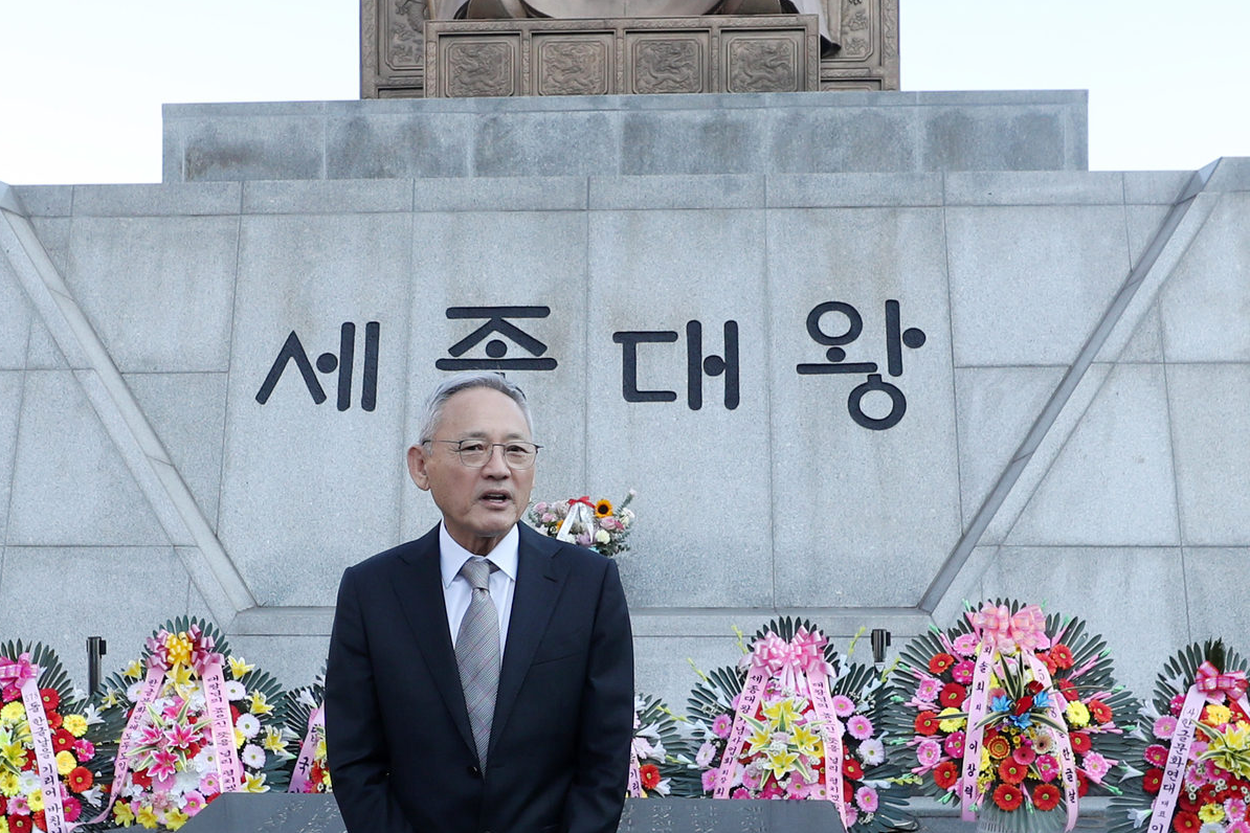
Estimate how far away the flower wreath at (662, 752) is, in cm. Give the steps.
Edge pixels: (651, 694), (643, 797)
Physical span ≈ 37.3 cm
Span in the image = √((651 − 643)² + (797 − 694)²) = 103 px
Focal length ≈ 1680 px
Depth = focal length × physical span ÷ span in the image = 1680 × 37.3 ÷ 103 = 608.4 cm
